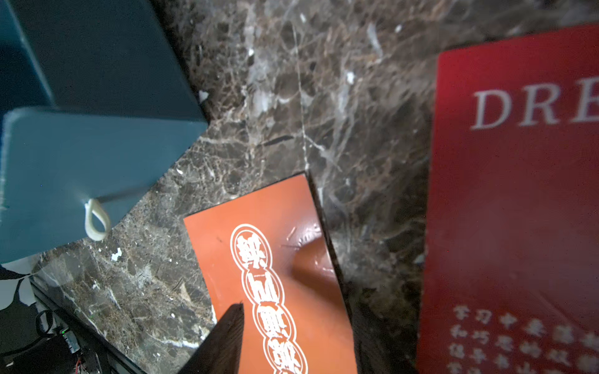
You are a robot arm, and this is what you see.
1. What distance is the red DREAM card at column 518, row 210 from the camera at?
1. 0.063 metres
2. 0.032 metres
1. 0.063 metres
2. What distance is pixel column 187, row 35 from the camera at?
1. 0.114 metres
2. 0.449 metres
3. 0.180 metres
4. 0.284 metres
1. 0.114 metres
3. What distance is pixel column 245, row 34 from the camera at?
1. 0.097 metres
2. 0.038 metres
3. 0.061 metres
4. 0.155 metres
1. 0.097 metres
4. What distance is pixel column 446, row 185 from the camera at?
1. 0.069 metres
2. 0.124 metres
1. 0.069 metres
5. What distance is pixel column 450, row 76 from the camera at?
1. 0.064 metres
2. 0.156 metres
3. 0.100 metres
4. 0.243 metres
1. 0.064 metres
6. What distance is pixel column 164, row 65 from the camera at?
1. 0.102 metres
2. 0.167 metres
1. 0.102 metres
